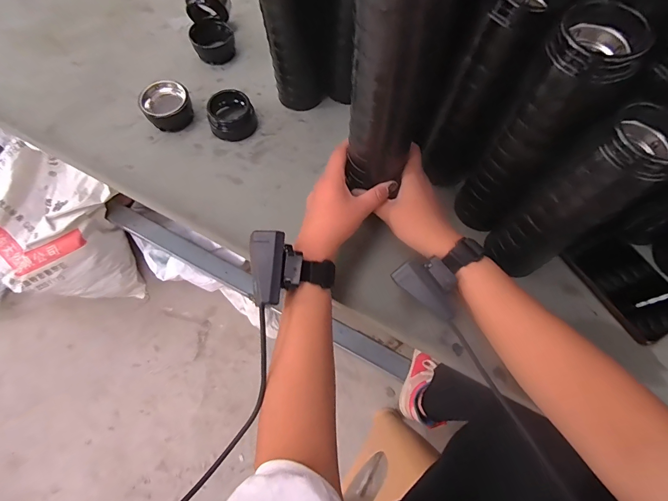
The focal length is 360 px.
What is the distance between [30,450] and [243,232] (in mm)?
993

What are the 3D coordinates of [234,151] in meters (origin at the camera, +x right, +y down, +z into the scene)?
(-0.134, -0.133, 0.478)

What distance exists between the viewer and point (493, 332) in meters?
0.333

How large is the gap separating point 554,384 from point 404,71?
27.9cm

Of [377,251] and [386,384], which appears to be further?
[386,384]

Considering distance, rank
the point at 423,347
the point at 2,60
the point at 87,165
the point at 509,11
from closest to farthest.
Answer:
the point at 509,11, the point at 423,347, the point at 87,165, the point at 2,60

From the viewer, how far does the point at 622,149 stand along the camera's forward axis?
0.250m

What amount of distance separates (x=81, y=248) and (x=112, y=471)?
1.933 feet

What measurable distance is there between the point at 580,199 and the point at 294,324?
0.267 metres

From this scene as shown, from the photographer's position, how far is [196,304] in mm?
1068

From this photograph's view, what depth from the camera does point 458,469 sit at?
523 mm

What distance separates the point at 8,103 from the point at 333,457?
621mm

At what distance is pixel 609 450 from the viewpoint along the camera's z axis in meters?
0.264

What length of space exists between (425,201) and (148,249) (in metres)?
0.888

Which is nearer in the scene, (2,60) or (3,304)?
(2,60)

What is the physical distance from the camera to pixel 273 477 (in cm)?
26.4

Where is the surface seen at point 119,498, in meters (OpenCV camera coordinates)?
(-0.562, 0.651, 0.936)

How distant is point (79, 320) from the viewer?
106.7 centimetres

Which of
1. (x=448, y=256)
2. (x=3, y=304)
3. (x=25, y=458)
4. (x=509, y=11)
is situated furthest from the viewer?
(x=3, y=304)

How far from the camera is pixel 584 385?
0.922ft

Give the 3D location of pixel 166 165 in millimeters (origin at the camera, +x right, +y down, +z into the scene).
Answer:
(-218, -110, 465)

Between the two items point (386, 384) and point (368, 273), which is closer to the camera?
point (368, 273)

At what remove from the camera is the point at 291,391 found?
0.319m
